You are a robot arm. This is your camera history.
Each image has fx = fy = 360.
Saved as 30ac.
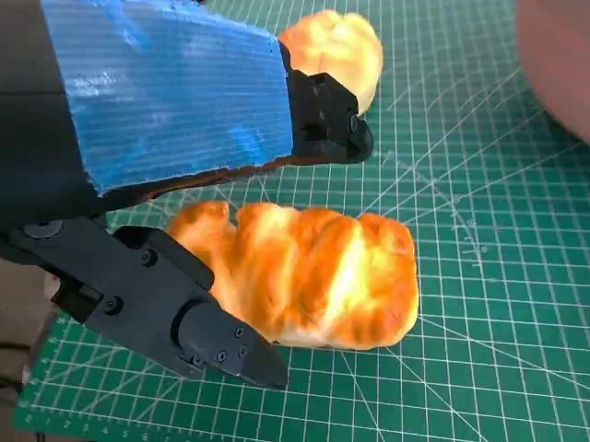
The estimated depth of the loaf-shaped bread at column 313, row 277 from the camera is 14 cm.
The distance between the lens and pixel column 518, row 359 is 15 cm.
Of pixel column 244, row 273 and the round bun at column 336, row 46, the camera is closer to pixel column 244, row 273.
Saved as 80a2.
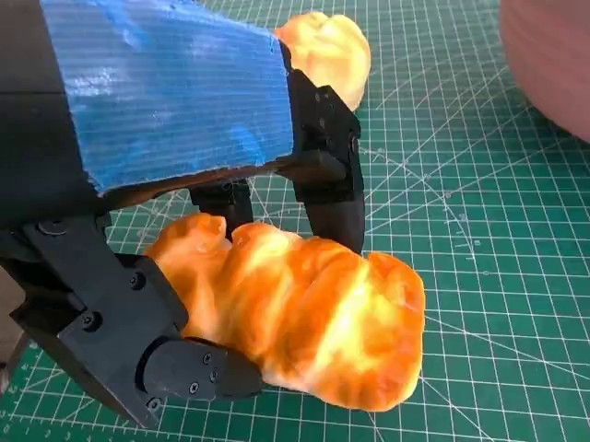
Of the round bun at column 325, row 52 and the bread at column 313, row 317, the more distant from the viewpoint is the round bun.
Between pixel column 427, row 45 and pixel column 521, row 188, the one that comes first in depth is pixel column 521, row 188.
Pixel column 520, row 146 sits 21 cm from the camera.
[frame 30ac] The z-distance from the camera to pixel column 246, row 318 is 14 cm.
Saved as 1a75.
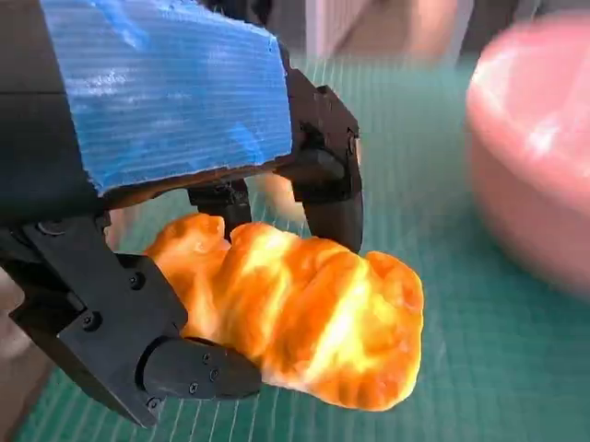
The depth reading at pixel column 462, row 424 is 17 cm.
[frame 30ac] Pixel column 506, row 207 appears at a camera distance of 19 cm.
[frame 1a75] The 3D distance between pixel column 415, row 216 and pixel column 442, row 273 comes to 5 cm.
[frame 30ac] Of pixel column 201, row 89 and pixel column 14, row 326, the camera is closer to pixel column 201, row 89.
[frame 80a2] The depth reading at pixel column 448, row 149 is 21 cm.
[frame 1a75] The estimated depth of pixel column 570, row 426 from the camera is 17 cm.
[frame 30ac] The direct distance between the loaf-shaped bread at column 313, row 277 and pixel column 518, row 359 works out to 9 cm.
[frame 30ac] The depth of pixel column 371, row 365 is 16 cm.
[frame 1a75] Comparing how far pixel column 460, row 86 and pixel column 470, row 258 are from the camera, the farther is pixel column 460, row 86.
